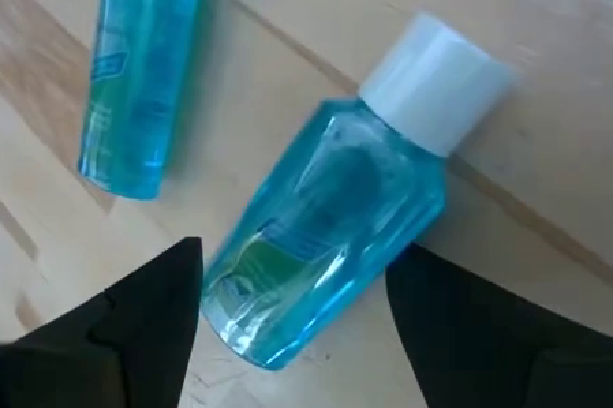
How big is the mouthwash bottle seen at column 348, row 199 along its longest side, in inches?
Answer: 3 in
